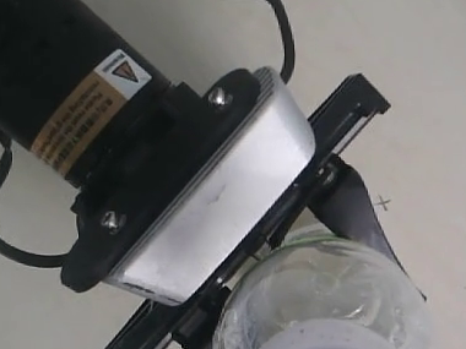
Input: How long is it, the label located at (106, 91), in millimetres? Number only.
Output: 49
